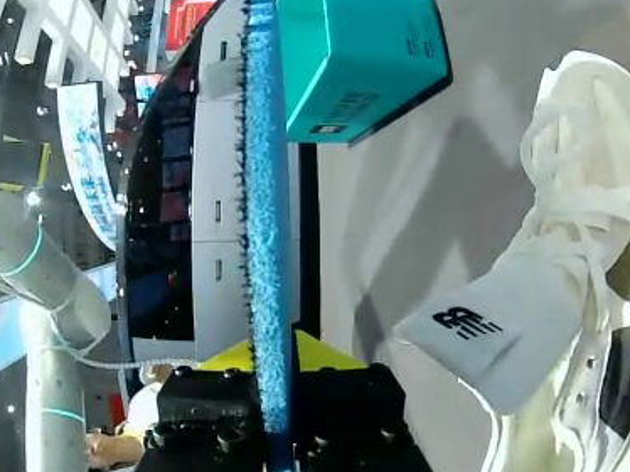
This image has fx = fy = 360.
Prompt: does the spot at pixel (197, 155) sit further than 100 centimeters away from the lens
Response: Yes

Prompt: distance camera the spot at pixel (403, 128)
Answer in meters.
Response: About 0.468 meters.

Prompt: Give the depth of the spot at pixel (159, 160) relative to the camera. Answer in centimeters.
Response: I'd say 246.6 centimeters.

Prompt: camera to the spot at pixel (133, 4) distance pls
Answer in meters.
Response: That's 5.787 meters.

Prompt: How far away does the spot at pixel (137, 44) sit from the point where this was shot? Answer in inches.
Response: I'd say 235.5 inches.

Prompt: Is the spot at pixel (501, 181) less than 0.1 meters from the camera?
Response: No

